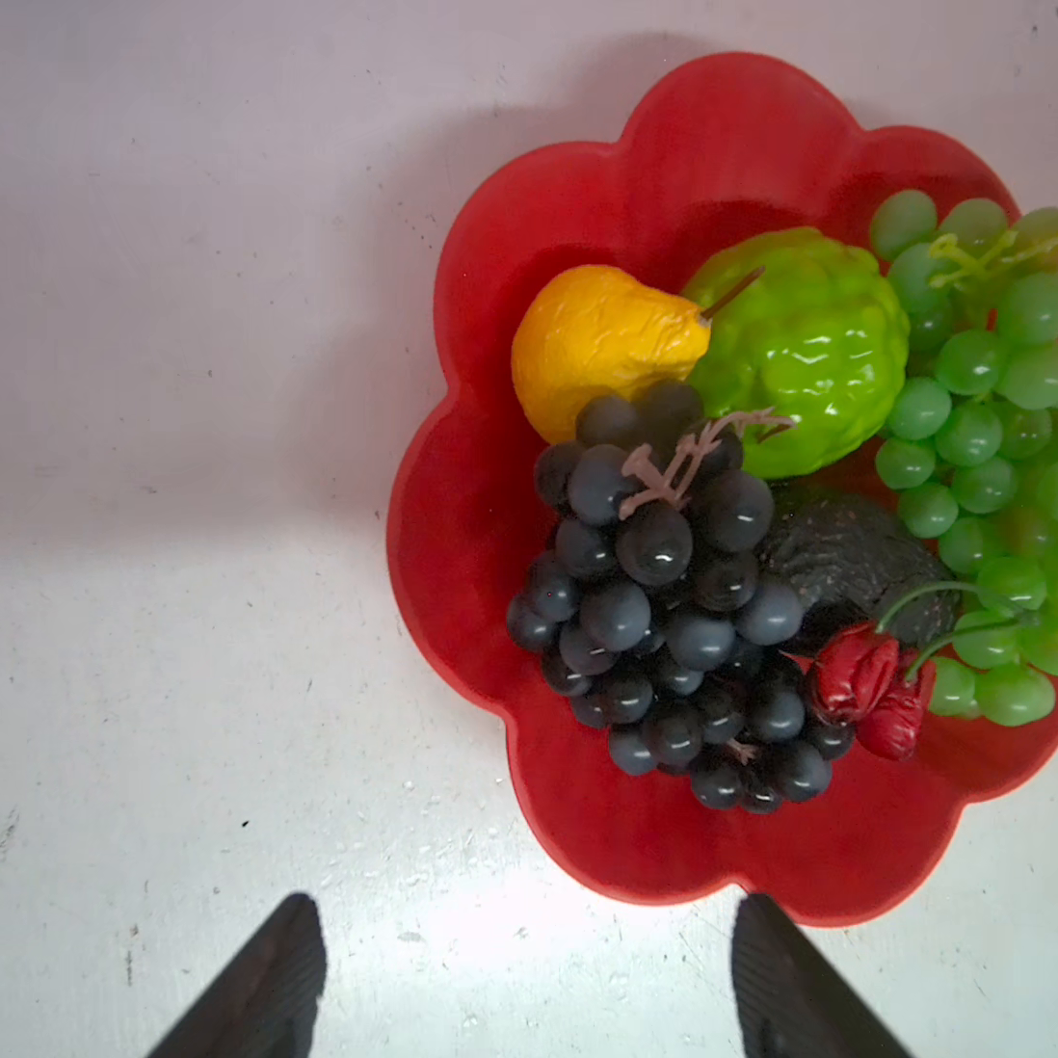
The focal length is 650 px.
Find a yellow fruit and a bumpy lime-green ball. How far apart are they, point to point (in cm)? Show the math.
Yellow fruit: at (607, 334), depth ≈ 18.1 cm
Bumpy lime-green ball: at (806, 355), depth ≈ 18.5 cm
Gap across the image ≈ 5.7 cm
Depth gap = 18.5 - 18.1 = 0.4 cm
Distance = √(gap across the image² + depth gap²) = √(5.7² + 0.4²) = 5.7 cm
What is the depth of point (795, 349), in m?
0.185
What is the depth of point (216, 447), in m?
0.213
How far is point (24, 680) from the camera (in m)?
0.200
